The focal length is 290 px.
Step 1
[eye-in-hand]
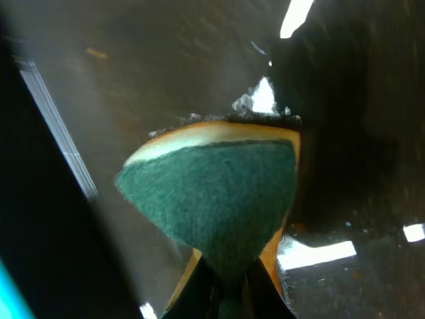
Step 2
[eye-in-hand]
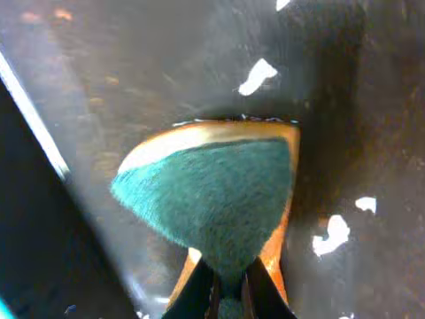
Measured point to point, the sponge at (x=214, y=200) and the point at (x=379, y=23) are 6.3 centimetres apart.
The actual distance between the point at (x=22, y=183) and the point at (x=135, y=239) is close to 4.7 centimetres.
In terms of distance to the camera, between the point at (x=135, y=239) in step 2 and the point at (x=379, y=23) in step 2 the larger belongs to the point at (x=135, y=239) in step 2.
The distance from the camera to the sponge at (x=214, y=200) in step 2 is 7.3 centimetres.
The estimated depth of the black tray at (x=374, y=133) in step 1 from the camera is 8.5 centimetres.
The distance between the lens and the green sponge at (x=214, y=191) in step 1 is 7.6 centimetres.
